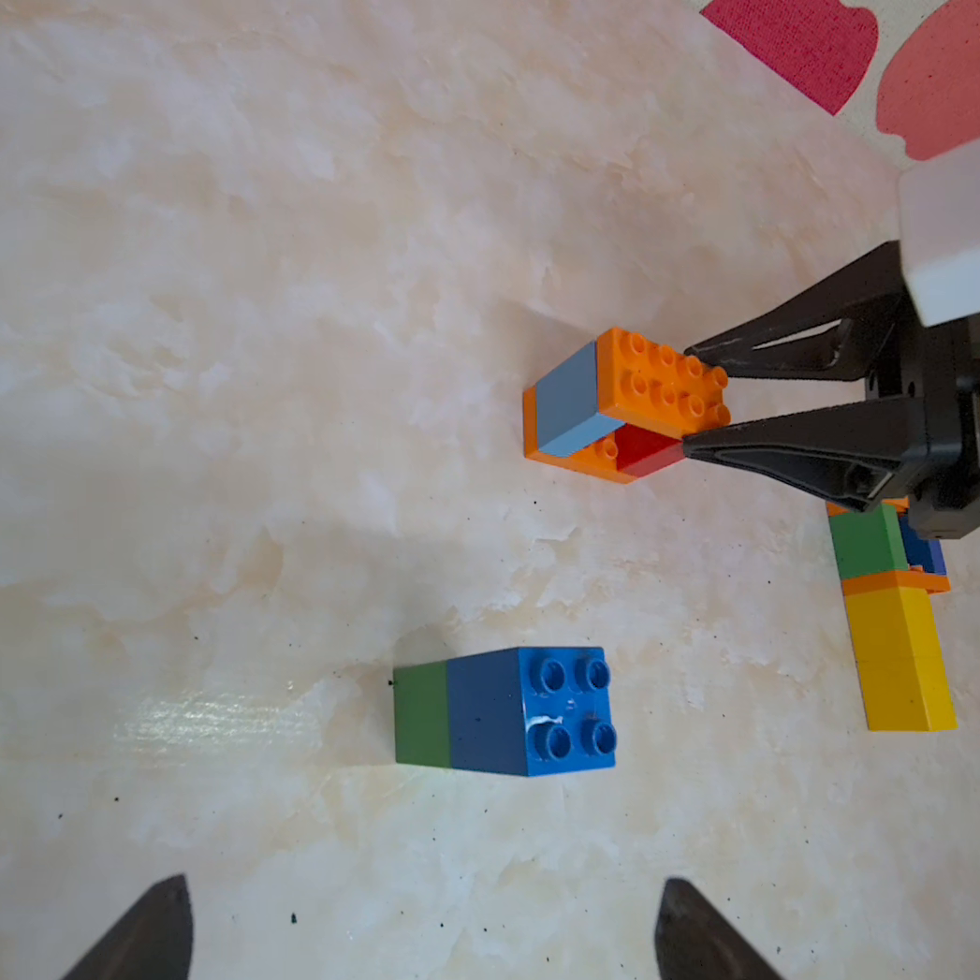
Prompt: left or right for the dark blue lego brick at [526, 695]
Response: Right

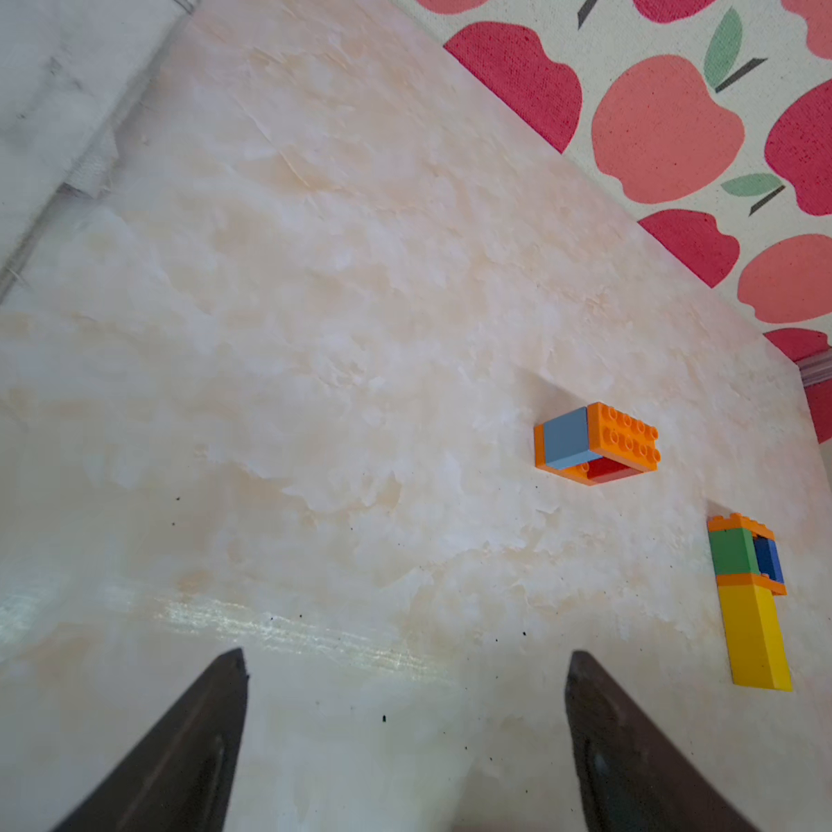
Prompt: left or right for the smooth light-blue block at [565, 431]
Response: Right

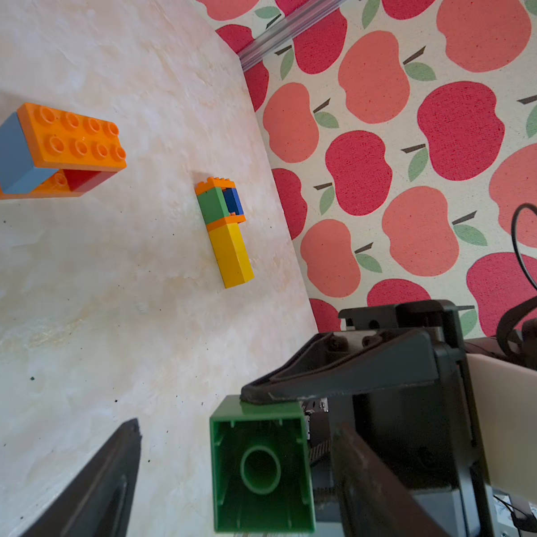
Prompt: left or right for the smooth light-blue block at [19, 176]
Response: Left

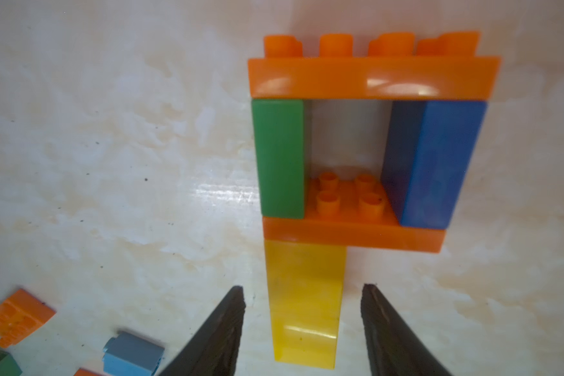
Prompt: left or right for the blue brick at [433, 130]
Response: Right

